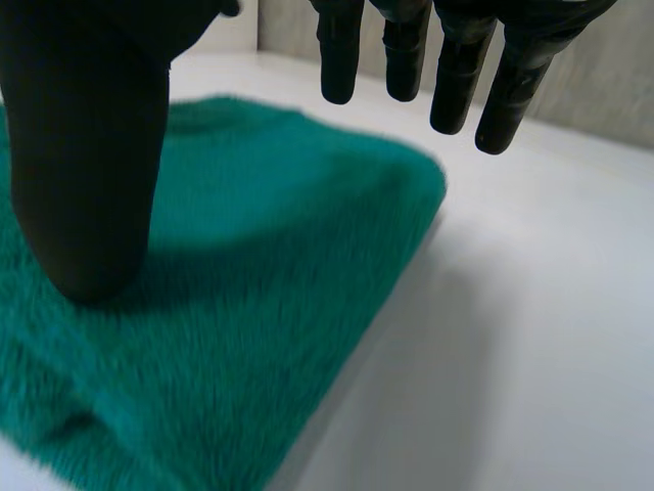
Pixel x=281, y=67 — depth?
Somewhere near 71.8 centimeters.
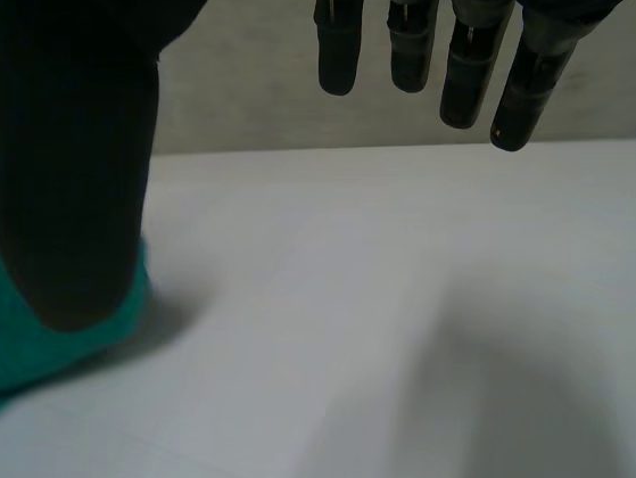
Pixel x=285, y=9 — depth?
Somewhere near 65.0 centimeters.
